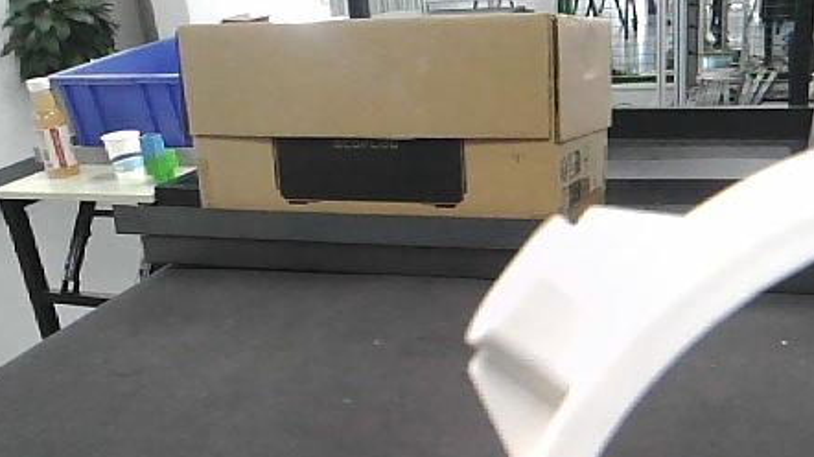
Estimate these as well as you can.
Query: From this photo, how wide is the cardboard box at [442, 115]? Roughly is fine. Tell me briefly.
Result: I'd estimate 21 cm.
Query: If you measured the cardboard box at [442, 115] with a tape, what would you get along its longest side? Roughly is fine. Tell me briefly.
Result: Around 50 cm long.
Query: If you measured from the camera, would the cardboard box at [442, 115] or the white PVC strip be closer? Tell me briefly.
Result: That would be the white PVC strip.
Query: Camera-to-blue bin at [127, 89] range? Roughly is fine. Tell me briefly.
Result: It's roughly 174 cm from the lens.
